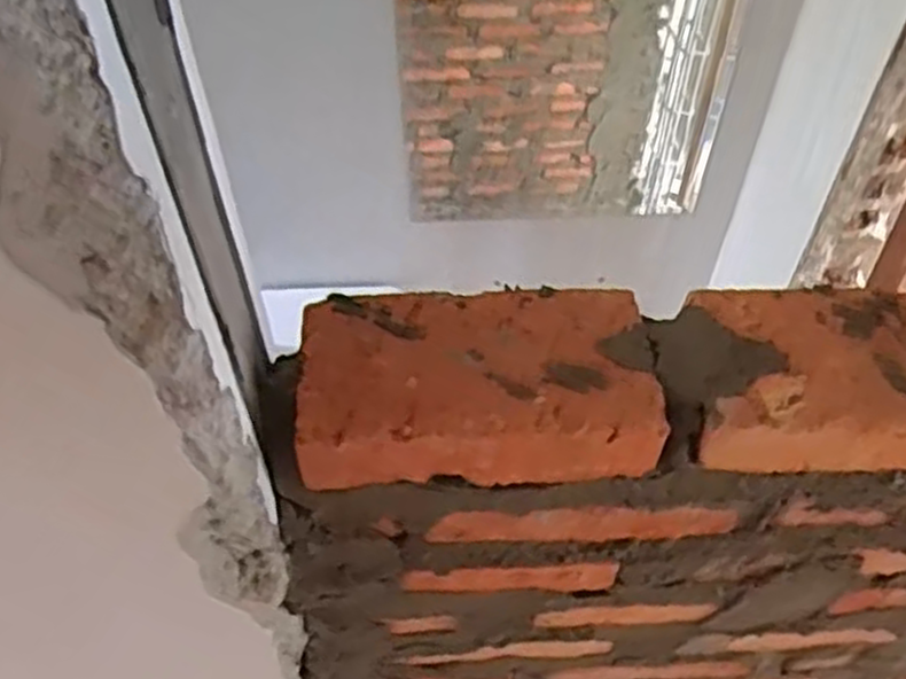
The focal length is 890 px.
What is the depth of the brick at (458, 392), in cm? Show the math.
Edge pixels: (296, 396), (662, 387)
Actual size ≈ 20.2 cm
Size in the image = √((662 - 296)² + (396 - 387)²) = 366 px
Distance from the camera = focal length · actual size / size in the image = 890 · 20.2 / 366 = 49.1 cm
